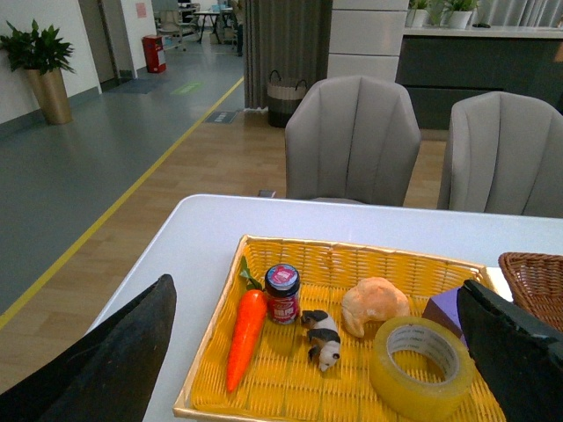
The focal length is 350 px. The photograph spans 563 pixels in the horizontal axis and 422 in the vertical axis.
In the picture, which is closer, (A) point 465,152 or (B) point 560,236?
(B) point 560,236

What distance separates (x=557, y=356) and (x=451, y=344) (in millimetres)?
396

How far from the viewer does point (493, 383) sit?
85mm

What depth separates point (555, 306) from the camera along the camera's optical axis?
0.53 metres

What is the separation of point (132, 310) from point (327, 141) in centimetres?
106.6

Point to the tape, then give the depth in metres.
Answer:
[422, 366], 0.445 metres

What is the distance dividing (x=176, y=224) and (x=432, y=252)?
519 millimetres

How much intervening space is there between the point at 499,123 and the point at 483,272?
2.139 ft

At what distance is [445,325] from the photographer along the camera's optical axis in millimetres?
443

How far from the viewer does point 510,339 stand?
7.9 cm

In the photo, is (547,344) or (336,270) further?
(336,270)

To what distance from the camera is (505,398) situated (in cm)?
8.1

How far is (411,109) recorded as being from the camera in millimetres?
1004

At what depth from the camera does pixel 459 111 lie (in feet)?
3.16

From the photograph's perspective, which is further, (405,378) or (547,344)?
(405,378)

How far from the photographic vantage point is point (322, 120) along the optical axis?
1077 mm

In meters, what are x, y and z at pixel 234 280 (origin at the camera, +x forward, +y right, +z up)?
(0.487, -0.064, -0.090)

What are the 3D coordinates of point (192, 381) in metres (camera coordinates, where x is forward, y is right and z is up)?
(0.359, -0.091, -0.170)
